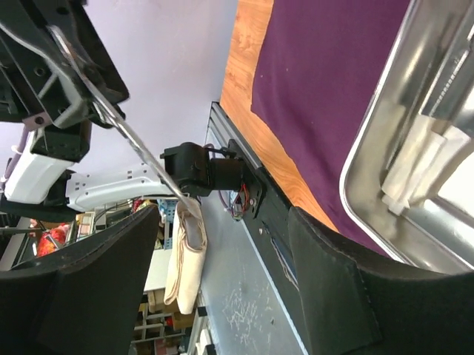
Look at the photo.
- Before I go further, how long is the cloth seen at column 187, row 260? No need to be exact. Say it as you would aloud.
- Thirty-six centimetres.
